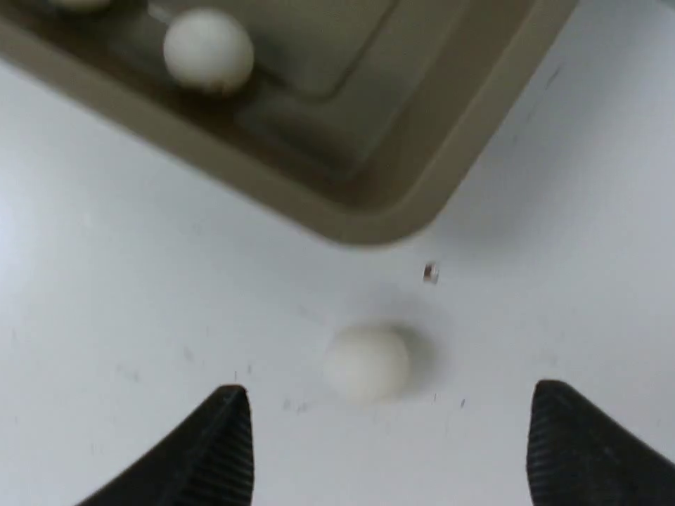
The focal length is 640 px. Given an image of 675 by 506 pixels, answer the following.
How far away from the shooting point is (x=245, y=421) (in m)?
0.109

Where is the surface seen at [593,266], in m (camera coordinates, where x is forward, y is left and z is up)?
(0.327, -0.134, -0.007)

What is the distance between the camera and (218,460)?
3.71 inches

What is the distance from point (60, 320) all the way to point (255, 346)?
0.091m

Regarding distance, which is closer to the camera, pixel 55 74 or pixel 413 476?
pixel 55 74

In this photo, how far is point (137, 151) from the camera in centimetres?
31.5

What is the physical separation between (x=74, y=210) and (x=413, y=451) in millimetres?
202

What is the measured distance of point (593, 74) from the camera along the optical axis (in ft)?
1.096

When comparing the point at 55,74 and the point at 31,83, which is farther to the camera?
the point at 31,83

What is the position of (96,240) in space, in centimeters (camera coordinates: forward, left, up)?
(31.1, 11.4, 0.6)

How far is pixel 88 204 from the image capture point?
31.2 cm

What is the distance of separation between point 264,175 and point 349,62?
0.403 ft

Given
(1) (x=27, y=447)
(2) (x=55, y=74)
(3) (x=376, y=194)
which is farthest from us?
(1) (x=27, y=447)

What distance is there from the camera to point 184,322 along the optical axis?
312 mm

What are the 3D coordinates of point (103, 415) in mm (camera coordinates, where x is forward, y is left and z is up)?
(308, 111, -77)

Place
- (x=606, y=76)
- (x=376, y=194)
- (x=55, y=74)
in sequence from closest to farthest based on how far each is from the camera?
(x=55, y=74)
(x=376, y=194)
(x=606, y=76)

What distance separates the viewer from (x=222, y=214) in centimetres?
31.6

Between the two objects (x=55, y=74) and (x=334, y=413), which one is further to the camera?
(x=334, y=413)

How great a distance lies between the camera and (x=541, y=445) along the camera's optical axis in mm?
107

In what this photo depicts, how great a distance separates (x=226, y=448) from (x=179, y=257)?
225 millimetres

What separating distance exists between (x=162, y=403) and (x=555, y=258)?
0.686 ft

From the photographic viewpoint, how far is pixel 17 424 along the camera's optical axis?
1.000 feet

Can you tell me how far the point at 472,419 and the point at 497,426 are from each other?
0.014 meters
